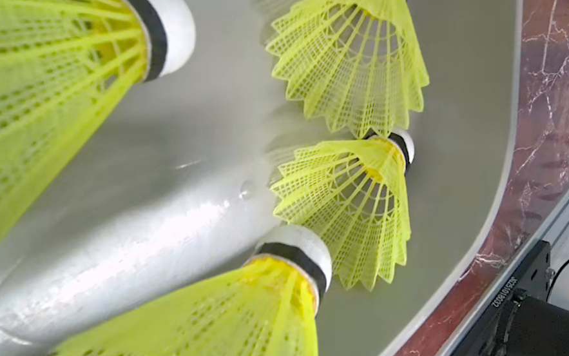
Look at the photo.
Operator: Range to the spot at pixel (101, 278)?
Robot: 154 mm.
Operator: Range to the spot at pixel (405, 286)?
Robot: 190 mm.
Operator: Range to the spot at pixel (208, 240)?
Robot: 179 mm.
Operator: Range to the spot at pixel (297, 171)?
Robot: 194 mm.
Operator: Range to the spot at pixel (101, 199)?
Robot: 148 mm.
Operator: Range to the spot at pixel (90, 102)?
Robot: 104 mm.
